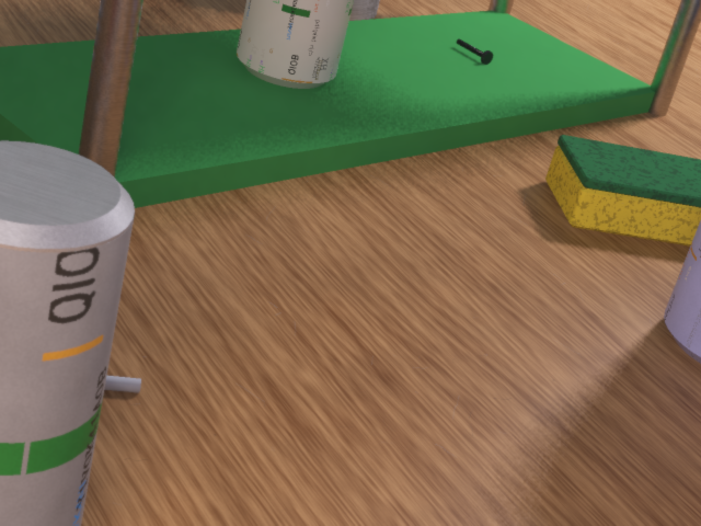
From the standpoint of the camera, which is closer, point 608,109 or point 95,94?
point 95,94

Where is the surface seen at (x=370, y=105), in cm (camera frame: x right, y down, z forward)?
(1.2, -9.2, 76.2)

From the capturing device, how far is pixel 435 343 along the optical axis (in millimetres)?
570

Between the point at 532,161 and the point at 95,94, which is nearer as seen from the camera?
the point at 95,94

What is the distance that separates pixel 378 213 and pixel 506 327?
0.109m

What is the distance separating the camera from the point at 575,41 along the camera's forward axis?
103.9cm

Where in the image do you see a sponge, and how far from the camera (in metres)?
(630, 190), 0.705 metres

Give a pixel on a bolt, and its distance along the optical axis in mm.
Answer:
[484,56], 875 mm

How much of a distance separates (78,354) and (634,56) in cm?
79.4

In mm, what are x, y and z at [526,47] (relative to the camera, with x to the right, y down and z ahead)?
(126, -155, 937)

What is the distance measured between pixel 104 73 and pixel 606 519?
276 mm

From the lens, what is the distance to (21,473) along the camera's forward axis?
1.104 feet

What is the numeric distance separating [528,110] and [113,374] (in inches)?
16.00

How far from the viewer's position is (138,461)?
453mm

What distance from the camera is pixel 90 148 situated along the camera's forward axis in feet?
1.883

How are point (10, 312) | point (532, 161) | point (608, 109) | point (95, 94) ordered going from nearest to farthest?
point (10, 312) < point (95, 94) < point (532, 161) < point (608, 109)

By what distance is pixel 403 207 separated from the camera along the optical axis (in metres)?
0.687

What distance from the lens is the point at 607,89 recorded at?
0.896 metres

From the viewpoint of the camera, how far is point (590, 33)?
3.510 ft
